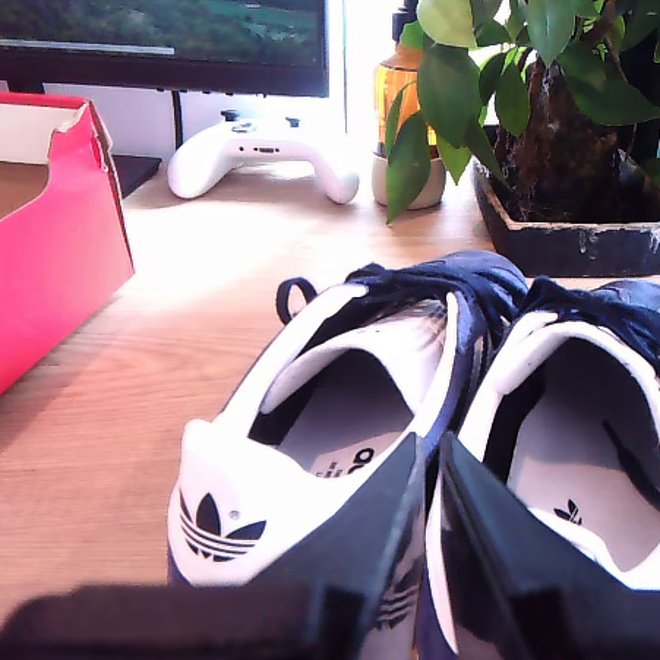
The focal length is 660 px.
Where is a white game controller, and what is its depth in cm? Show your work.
Pixel: (259, 155)
Opposite edges: (175, 154), (352, 159)
Span in pixels = √((352 − 175)² + (159 − 154)²) = 177 px
True span ≈ 14.6 cm
Distance = focal length × true span / span in pixels = 660 × 14.6 / 177 = 54.4 cm
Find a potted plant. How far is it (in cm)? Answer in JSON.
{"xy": [574, 133], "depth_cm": 45.8}
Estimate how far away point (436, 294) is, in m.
0.249
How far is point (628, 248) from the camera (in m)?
0.446
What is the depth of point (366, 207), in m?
0.549
